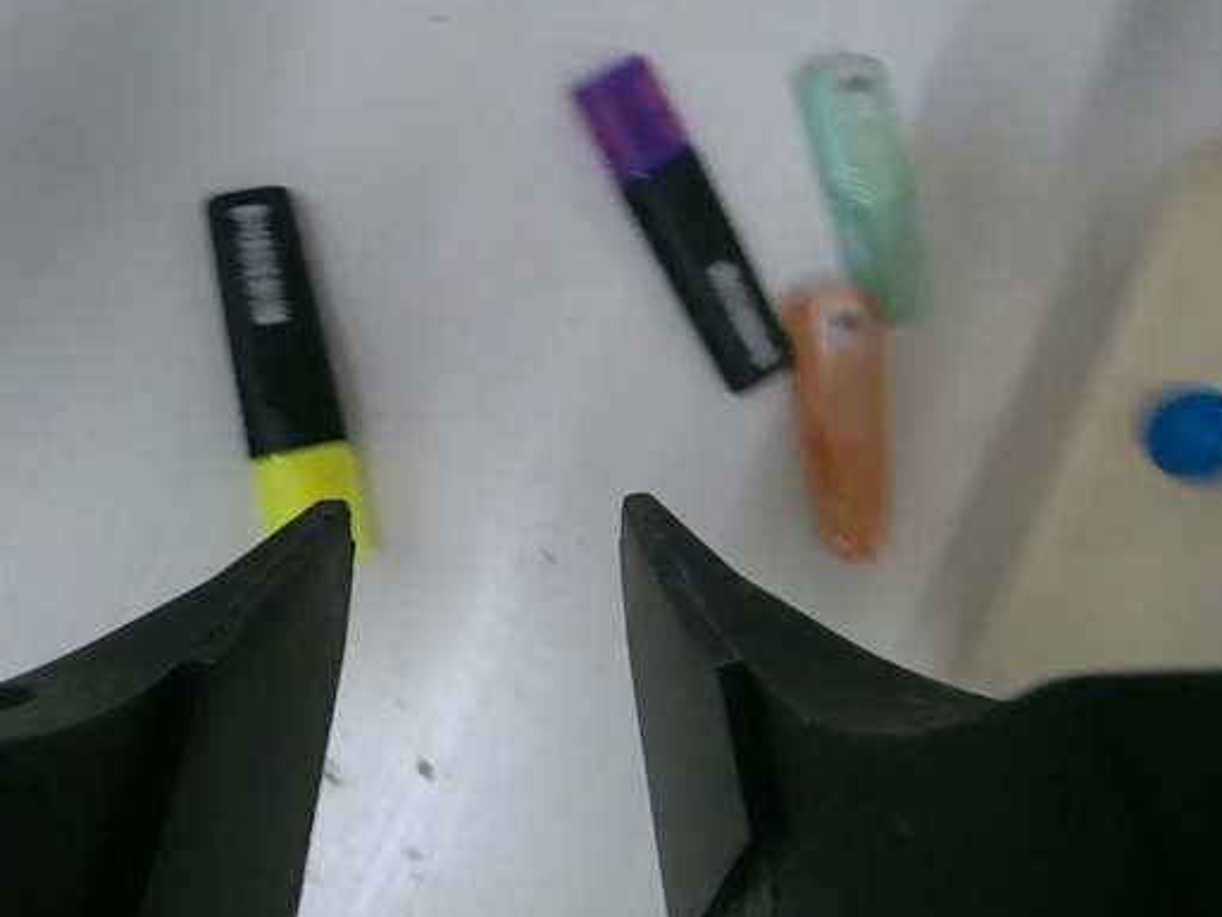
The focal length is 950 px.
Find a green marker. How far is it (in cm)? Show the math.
Pixel: (844, 96)
Edge pixels: (834, 52), (903, 319)
Apparent span = √((903 − 834)² + (319 − 52)²) = 276 px
Physical span ≈ 8.6 cm
Depth = focal length × physical span ÷ apparent span = 950 × 8.6 ÷ 276 = 29.6 cm
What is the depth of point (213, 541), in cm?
26.0
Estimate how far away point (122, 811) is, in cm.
6.4
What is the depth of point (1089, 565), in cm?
19.8
